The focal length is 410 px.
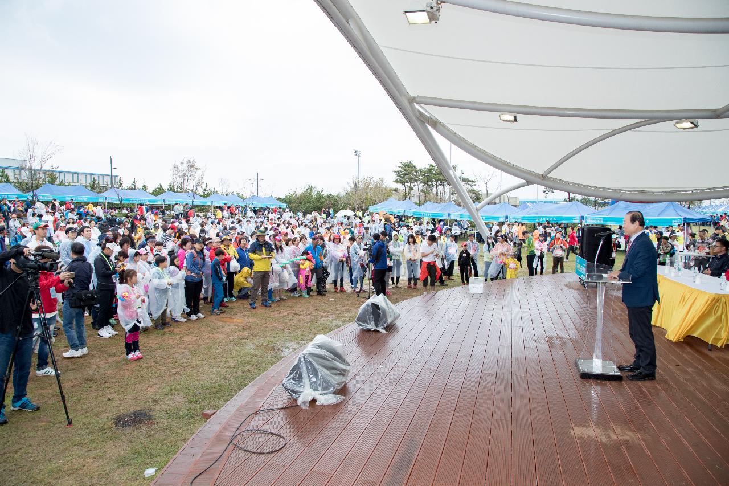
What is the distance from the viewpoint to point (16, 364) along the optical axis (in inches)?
193

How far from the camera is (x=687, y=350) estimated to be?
588 centimetres

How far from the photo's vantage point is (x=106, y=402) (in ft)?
17.5

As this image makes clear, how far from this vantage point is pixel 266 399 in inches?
165

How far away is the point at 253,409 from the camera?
3973mm

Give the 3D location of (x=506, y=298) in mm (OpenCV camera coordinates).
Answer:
(3322, 1292, 9539)

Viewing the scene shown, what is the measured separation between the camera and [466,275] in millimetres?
14234

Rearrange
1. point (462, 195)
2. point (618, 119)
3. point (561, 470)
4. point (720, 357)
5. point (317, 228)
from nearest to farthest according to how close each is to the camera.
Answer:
point (561, 470), point (720, 357), point (618, 119), point (462, 195), point (317, 228)

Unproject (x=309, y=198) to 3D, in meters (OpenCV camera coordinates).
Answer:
(-7.21, -5.83, 53.53)

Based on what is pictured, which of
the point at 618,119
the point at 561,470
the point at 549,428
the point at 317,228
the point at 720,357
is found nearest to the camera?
the point at 561,470

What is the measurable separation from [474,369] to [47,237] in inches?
640

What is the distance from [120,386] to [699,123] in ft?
32.6

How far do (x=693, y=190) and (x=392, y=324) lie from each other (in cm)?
920

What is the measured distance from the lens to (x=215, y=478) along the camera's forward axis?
9.50ft

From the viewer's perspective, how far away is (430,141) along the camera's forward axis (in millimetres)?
9094

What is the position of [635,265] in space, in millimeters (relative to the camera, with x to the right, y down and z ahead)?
(3001, 252, 4512)

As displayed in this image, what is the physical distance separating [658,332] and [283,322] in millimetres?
7286

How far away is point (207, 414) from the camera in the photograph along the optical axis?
4.78 metres

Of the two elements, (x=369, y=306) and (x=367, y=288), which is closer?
(x=369, y=306)

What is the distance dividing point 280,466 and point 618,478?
244 cm

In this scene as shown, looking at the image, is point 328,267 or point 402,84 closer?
point 402,84

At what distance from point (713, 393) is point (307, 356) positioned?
4355 millimetres
